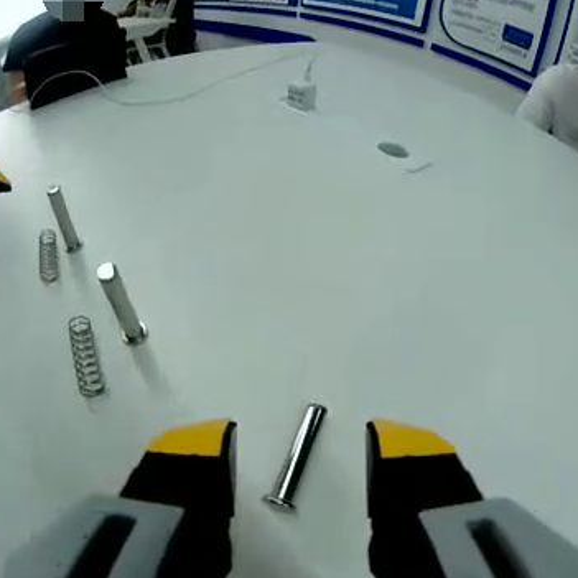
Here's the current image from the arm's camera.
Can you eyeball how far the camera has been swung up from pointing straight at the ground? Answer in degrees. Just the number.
41

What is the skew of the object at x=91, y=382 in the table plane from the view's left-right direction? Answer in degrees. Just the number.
58

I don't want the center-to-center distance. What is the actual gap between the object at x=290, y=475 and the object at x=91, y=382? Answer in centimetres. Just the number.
10.9

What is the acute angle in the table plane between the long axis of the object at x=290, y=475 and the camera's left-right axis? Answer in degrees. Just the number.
71

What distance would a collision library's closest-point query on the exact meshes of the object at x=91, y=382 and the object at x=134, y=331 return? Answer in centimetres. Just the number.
2.0

